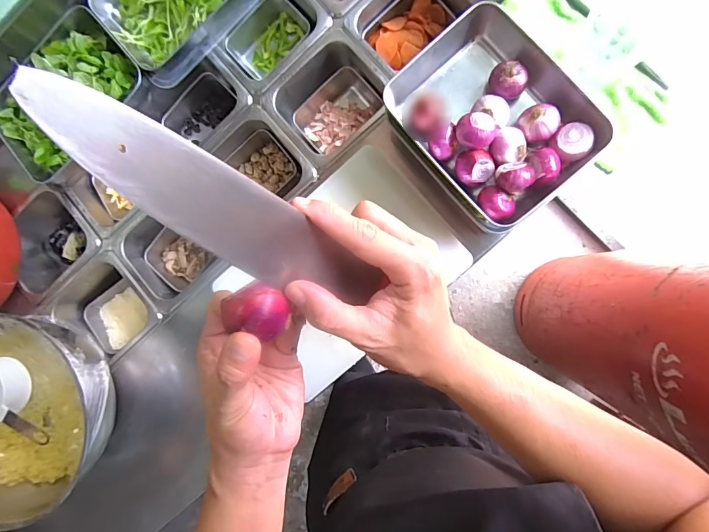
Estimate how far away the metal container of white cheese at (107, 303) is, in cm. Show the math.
Endpoints: (43, 312), (112, 253)
Real size ≈ 16.4 cm
Size in pixels = √((112 − 43)² + (312 − 253)²) = 91 px
Focal length ≈ 410 px
Distance = focal length × real size / size in pixels = 410 × 16.4 / 91 = 73.9 cm
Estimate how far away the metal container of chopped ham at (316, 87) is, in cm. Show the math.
Endpoints: (289, 137), (371, 64)
Real size ≈ 18.6 cm
Size in pixels = √((371 − 289)² + (137 − 64)²) = 110 px
Distance = focal length × real size / size in pixels = 410 × 18.6 / 110 = 69.3 cm
